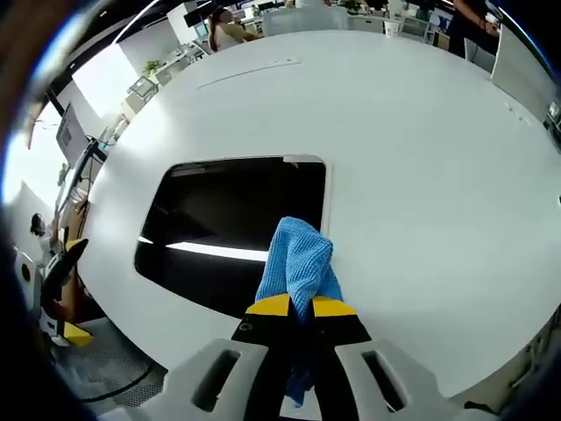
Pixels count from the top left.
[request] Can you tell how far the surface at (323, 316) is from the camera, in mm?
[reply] I'd say 80mm.
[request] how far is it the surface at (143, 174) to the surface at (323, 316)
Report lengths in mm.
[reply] I get 339mm.
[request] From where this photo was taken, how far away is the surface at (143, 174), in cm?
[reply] The depth is 24.2cm.
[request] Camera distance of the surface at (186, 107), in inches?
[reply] It's about 12.4in away.
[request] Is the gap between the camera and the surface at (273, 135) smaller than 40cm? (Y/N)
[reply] Y.
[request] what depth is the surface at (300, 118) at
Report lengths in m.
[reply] 0.214m or so.
